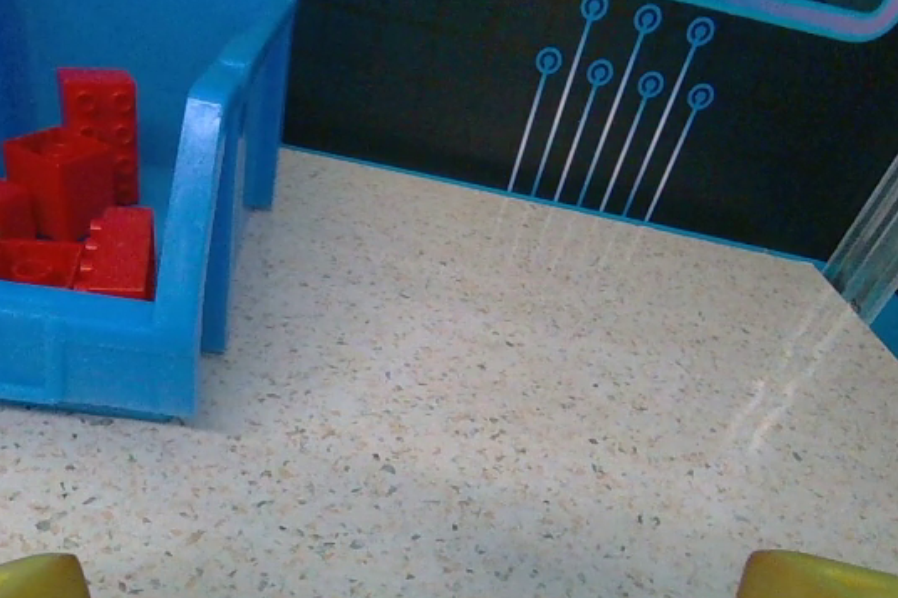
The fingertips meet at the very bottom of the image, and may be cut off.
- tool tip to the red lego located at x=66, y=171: 26.2 centimeters
